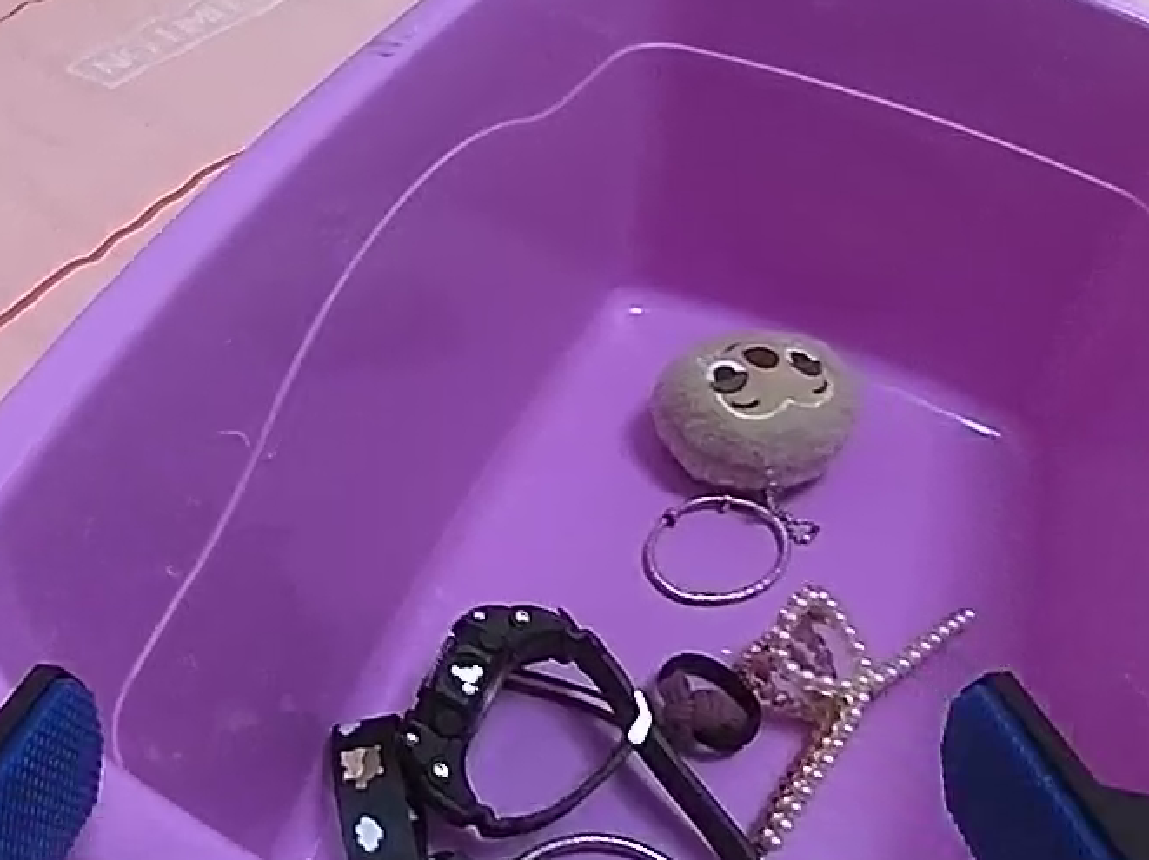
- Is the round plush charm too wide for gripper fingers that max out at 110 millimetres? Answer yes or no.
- no
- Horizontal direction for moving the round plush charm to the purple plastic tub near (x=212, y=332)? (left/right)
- left
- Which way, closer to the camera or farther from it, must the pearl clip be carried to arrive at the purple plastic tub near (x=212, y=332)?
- closer
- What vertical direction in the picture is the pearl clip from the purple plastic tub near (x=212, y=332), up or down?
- down
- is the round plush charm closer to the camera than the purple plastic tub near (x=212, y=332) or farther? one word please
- farther
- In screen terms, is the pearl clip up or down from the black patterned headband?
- up
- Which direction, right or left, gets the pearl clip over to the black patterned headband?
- left
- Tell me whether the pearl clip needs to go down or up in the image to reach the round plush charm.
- up
